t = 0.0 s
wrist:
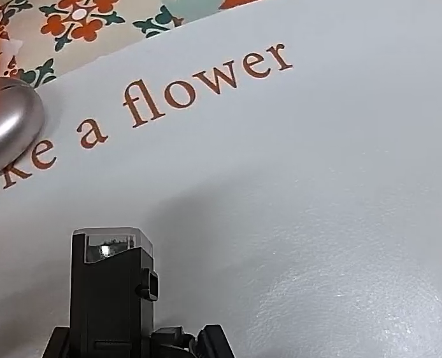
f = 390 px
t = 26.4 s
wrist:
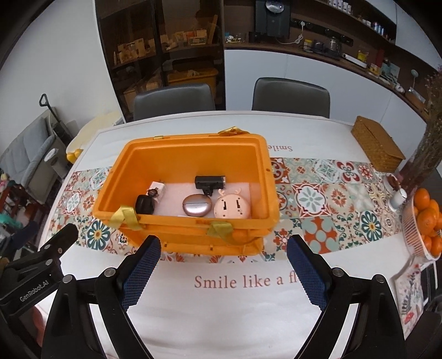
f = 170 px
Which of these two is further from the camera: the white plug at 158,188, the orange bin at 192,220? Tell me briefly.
I think the white plug.
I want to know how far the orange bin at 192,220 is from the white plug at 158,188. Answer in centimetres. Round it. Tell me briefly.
Roughly 19 cm in a straight line.
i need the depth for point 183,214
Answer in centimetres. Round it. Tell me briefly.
Roughly 37 cm.
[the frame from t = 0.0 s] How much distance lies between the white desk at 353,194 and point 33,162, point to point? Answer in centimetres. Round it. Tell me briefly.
Approximately 15 cm.
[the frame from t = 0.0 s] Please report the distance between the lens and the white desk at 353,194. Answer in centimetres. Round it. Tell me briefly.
17 cm from the camera.
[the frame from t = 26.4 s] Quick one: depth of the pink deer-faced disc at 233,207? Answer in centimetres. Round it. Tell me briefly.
33 cm, roughly.
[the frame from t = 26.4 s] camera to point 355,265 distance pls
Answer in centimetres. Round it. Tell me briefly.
Around 28 cm.
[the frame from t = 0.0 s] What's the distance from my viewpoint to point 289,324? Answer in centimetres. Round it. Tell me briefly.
Somewhere near 15 cm.
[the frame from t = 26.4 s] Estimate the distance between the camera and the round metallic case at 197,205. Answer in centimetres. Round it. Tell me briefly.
About 35 cm from the camera.
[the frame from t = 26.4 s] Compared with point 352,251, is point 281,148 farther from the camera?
Yes.
